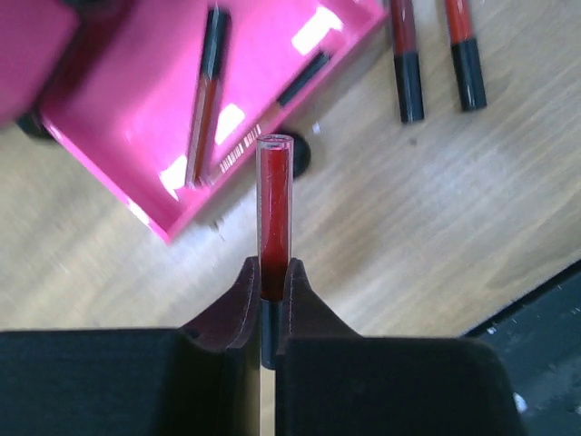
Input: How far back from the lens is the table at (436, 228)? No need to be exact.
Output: 22 cm.
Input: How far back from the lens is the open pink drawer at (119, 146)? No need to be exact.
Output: 23 cm.
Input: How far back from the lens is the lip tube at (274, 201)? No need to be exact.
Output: 12 cm.
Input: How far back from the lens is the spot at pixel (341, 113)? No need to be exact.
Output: 22 cm.
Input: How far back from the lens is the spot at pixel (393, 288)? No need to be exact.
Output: 23 cm.
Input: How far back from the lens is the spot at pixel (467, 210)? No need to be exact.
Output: 22 cm.
